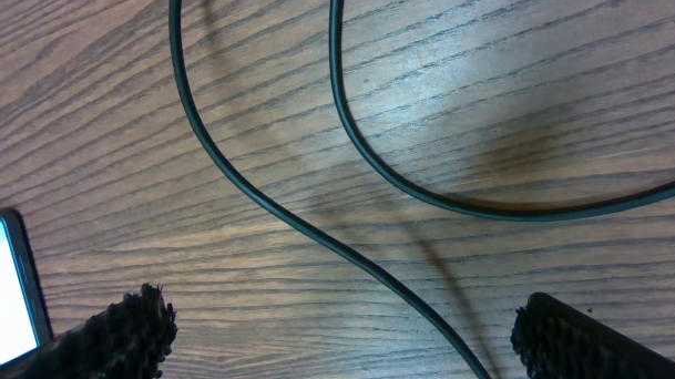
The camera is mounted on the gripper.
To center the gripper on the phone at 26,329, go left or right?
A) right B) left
B

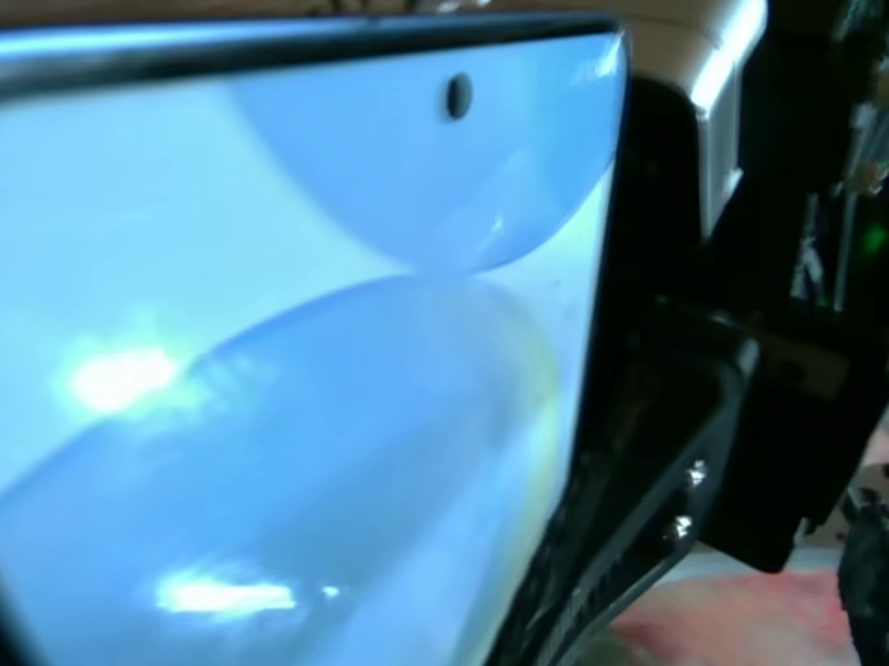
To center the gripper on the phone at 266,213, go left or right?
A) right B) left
B

